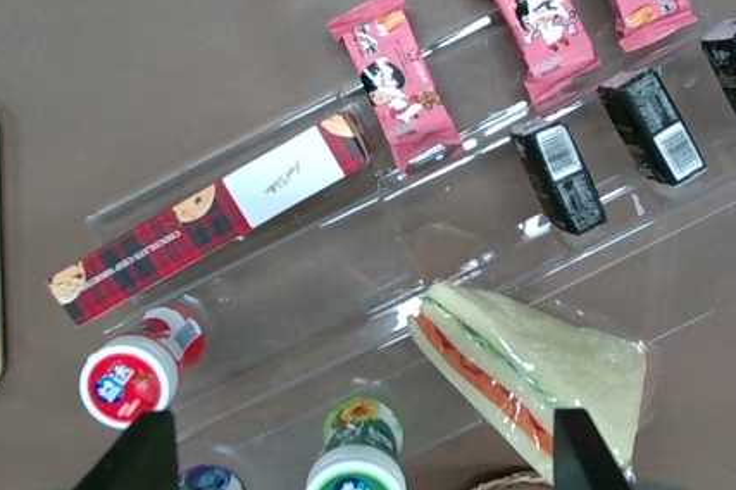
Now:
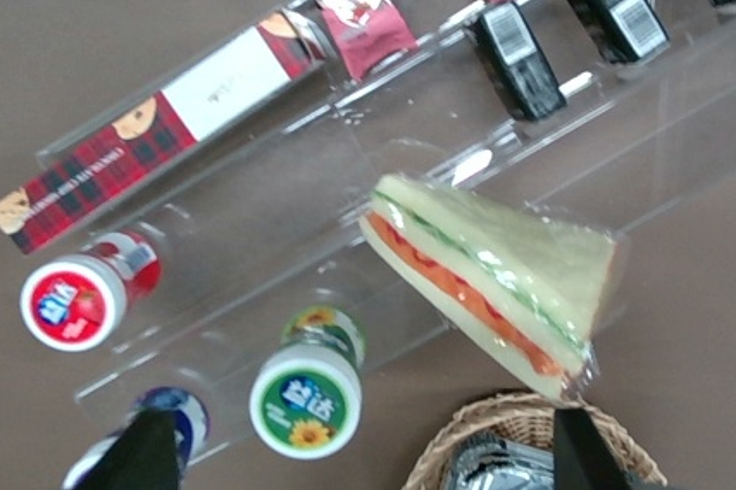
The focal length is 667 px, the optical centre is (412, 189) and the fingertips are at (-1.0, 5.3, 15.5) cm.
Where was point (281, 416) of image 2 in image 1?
out of view
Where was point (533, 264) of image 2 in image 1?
[578, 384]
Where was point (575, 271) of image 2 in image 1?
[615, 391]
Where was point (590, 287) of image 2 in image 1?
[630, 408]
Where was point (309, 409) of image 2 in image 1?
out of view
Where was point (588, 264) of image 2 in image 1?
[627, 383]
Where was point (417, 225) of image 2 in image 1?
[467, 334]
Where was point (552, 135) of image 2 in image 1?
[592, 248]
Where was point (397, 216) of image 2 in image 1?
[447, 323]
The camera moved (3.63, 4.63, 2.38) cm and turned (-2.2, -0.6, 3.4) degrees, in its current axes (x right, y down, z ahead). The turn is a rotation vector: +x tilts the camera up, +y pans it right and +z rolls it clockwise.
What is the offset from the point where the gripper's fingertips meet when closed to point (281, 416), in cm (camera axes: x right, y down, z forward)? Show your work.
In image 1: out of view, so can't triangulate
Estimated depth ≈ 32.9 cm
Right of the camera = (x − centre x) × depth / focal length = (281 − 412) × 32.9 / 667 = -6.5 cm
Down from the camera = (y − centre y) × depth / focal length = (416 − 189) × 32.9 / 667 = 11.2 cm
Offset = (right, down, depth) − fingertips = (-6.5, 11.2, 32.9) − (-1.0, 5.3, 15.5) = (-5.5, 5.9, 17.4) cm
Between the fingers? no
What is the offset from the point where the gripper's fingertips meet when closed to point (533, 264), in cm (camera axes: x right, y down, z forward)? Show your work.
In image 1: (578, 384)
Lens distortion: small
Corrected for the turn = (578, 384) rotated by (2.2, 0.6, -3.4) degrees = (594, 347)
Disparity in y = 347 − 264 = 83 px
Pixels from centre = 347 − 189 = 158 px
Depth = (focal length × move down − pixels from centre × move ahead) / disparity = (667 × 4.63 − 158 × 2.38) / 83 = (3088.21 − 376.04) / 83 = 2712.17 / 83 = 32.7 cm
Right of the camera = (x − centre x) × depth / focal length = (533 − 412) × 32.7 / 667 = 5.9 cm
Down from the camera = (y − centre y) × depth / focal length = (264 − 189) × 32.7 / 667 = 3.7 cm
Offset = (right, down, depth) − fingertips = (5.9, 3.7, 32.7) − (-1.0, 5.3, 15.5) = (6.9, -1.6, 17.2) cm
Between the fingers? no
